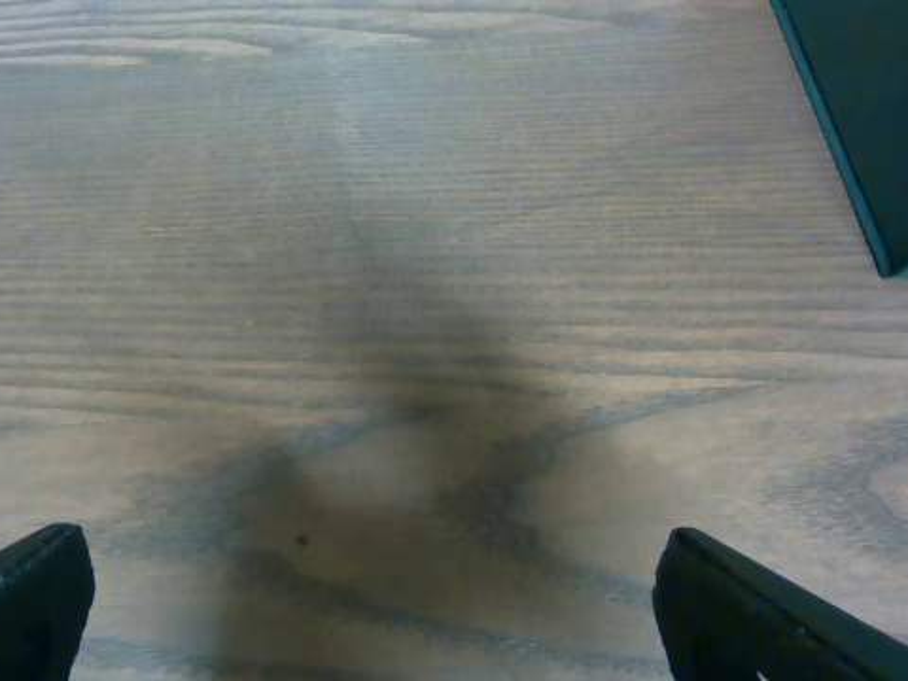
teleop check: sideways distance from claw to the container located at (893, 114) in cm?
right 18
Point the gripper at the container located at (893, 114): going by the camera picture, up or down?
up
Approach-axis distance from fingertips to the container located at (893, 114), please. (Unit: cm)
15
